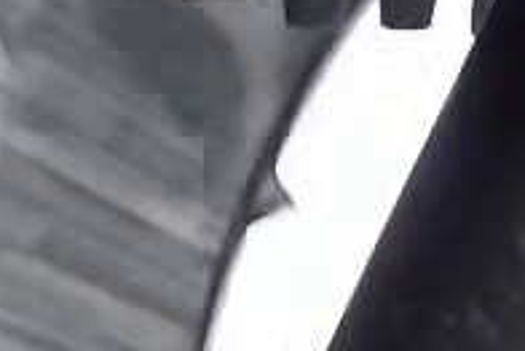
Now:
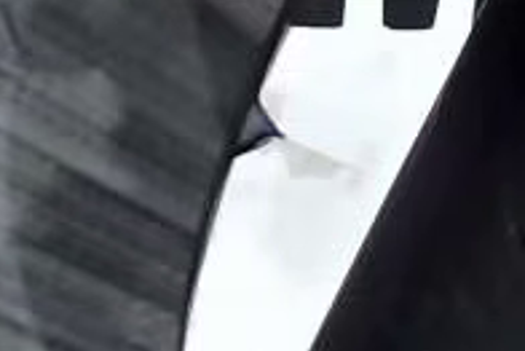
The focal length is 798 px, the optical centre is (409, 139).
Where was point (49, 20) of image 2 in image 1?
[45, 35]
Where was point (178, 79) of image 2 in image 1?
[169, 90]
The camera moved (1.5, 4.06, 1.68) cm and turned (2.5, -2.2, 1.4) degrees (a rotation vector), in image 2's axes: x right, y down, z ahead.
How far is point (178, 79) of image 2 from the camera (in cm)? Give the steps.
In image 1: (169, 90)
Lens distortion: small
Without the rotation = (169, 90) rotated by (-2.5, 2.2, -1.4) degrees = (202, 131)
Parallax in y = 131 − 79 = 52 px
Pixels from centre = 131 − 139 = -8 px
Depth = (focal length × move down − pixels from centre × move ahead) ÷ parallax = (798 × 4.06 − (-8) × 1.68) ÷ 52 = (3239.88 − (-13.44)) ÷ 52 = 3253.32 ÷ 52 = 62.6 cm
